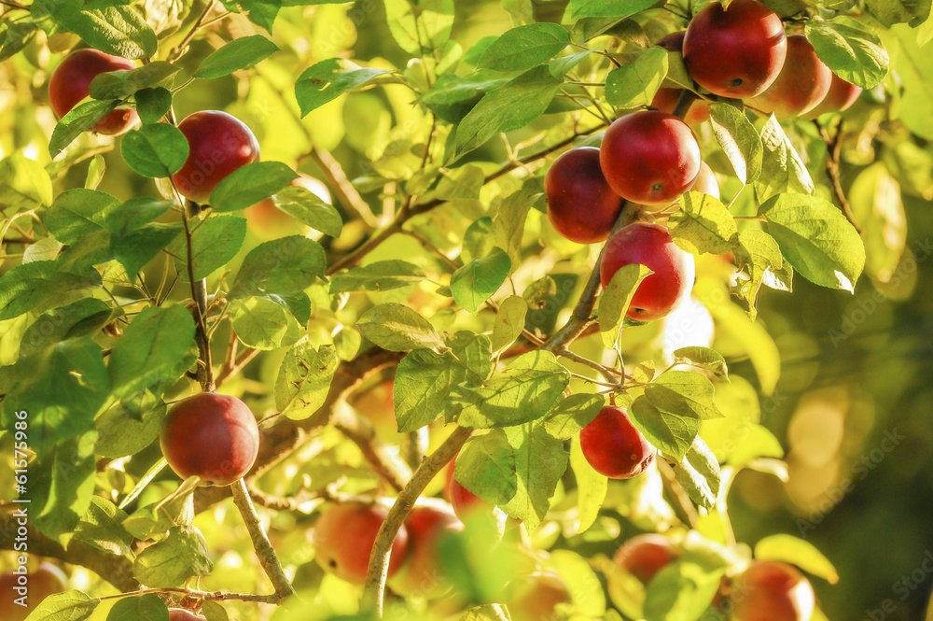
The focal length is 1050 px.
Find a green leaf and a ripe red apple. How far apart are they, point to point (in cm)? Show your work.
Green leaf: at (511, 393), depth ≈ 69.9 cm
Ripe red apple: at (649, 157), depth ≈ 71.8 cm
Gap in the image plane ≈ 18.7 cm
Depth gap = 71.8 - 69.9 = 1.9 cm
Total distance = sqrt(gap in the image plane^2 + depth gap^2) = sqrt(18.7^2 + 1.9^2) = 18.8 cm
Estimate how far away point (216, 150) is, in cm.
79.2
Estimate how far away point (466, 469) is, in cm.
73.2
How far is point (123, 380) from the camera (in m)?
0.634
